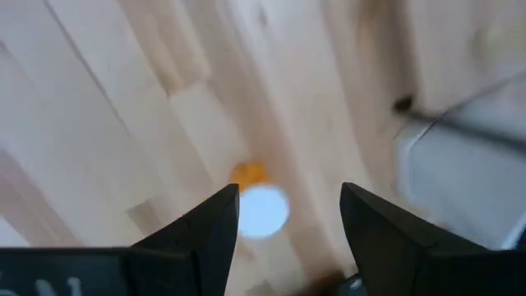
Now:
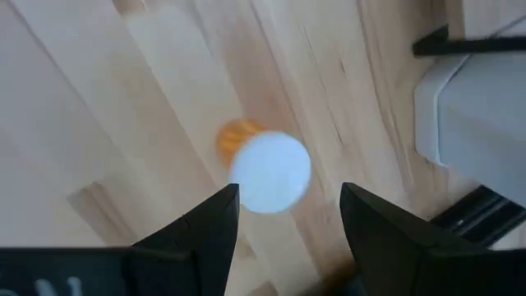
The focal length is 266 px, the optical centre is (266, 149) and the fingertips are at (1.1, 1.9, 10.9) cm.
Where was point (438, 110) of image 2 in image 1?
[409, 162]
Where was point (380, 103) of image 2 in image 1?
[362, 150]
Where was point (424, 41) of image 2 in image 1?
[398, 105]
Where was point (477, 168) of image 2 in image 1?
[444, 212]
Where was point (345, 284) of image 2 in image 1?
[335, 288]
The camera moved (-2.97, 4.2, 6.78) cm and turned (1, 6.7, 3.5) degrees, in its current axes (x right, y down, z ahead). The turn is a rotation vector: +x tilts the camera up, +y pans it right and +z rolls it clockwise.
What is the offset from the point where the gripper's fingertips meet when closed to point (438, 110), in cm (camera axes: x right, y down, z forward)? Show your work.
In image 1: (409, 162)
Lens distortion: small
Corrected for the turn = (409, 162) rotated by (-1, -6.7, -3.5) degrees = (372, 158)
Shift in x = 372 - 438 = -66 px
Pixels from centre = 372 - 266 = 106 px
Depth = (focal length × move right - pixels from centre × move ahead) / shift = (266 × (-2.97) - 106 × 6.78) / (-66) = (-790.02 - 718.68) / (-66) = -1508.7 / (-66) = 22.9 cm
Right of the camera ≈ 15.0 cm
Down from the camera ≈ -3.4 cm
Offset = (right, down, depth) - fingertips = (15.0, -3.4, 22.9) - (1.1, 1.9, 10.9) = (13.9, -5.3, 12.0) cm
Between the fingers? no
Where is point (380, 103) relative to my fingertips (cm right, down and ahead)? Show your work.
In image 1: (362, 150)
Lens distortion: small
Corrected for the turn = (362, 150) rotated by (-1, -6.7, -3.5) degrees = (328, 150)
Shift in x = 328 - 380 = -52 px
Pixels from centre = 328 - 266 = 62 px
Depth = (focal length × move right - pixels from centre × move ahead) / shift = (266 × (-2.97) - 62 × 6.78) / (-52) = (-790.02 - 420.36) / (-52) = -1210.38 / (-52) = 23.3 cm
Right of the camera = (x - centre x) × depth / focal length = (380 - 266) × 23.3 / 266 = 10.0 cm
Down from the camera = (y - centre y) × depth / focal length = (103 - 149) × 23.3 / 266 = -4.0 cm
Offset = (right, down, depth) - fingertips = (10.0, -4.0, 23.3) - (1.1, 1.9, 10.9) = (8.9, -5.9, 12.4) cm
Between the fingers? no
